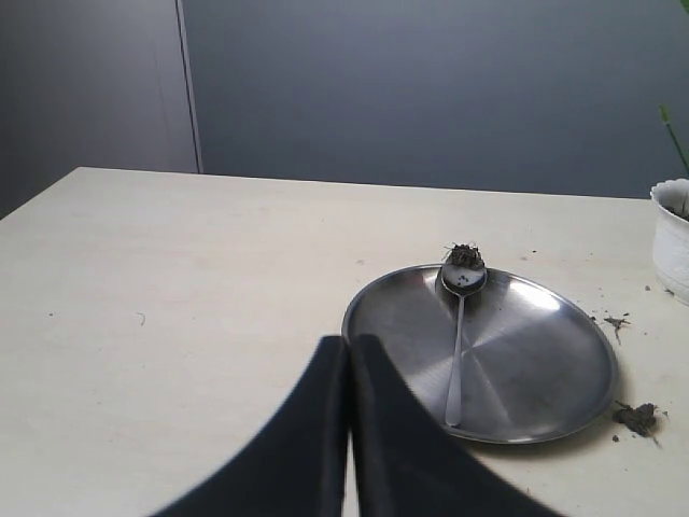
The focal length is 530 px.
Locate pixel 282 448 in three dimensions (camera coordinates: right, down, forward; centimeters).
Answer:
(-0.8, 2.9, 7.3)

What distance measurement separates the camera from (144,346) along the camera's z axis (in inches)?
16.20

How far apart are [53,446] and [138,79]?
0.82 m

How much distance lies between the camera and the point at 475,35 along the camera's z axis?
88.5 centimetres

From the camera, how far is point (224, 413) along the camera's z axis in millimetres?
355

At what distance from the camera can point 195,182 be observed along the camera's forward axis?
0.69 metres

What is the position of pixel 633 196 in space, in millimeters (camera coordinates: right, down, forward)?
(534, -70, 981)

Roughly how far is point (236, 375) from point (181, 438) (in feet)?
0.20

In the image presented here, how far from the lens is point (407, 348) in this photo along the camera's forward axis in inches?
16.13

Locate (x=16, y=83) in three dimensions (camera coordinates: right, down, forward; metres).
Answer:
(-0.634, -0.294, 1.042)

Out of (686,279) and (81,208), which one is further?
(81,208)

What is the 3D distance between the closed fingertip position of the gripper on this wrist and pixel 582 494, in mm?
262

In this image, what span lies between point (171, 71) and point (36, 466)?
0.81 metres

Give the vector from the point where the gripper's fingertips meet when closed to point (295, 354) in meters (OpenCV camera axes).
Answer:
(-0.038, 0.060, 0.286)

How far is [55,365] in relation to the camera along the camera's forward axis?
1.280ft

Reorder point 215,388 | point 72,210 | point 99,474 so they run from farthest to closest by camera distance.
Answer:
point 72,210, point 215,388, point 99,474

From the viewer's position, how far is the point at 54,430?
1.115ft

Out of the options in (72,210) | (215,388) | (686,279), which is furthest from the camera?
(72,210)

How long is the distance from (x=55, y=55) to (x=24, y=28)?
0.07 m

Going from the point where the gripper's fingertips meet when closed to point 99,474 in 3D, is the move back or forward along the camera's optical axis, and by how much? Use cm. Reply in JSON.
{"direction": "forward", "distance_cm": 19.3}

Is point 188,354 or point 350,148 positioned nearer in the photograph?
point 188,354

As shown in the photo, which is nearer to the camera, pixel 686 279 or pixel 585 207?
pixel 686 279

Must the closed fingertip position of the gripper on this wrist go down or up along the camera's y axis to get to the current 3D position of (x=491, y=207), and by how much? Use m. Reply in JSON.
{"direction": "up", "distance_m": 0.065}

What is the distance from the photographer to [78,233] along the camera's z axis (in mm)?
564

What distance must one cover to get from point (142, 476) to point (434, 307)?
10.04 inches

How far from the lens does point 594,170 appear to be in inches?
38.01

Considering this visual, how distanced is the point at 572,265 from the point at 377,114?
0.53 m
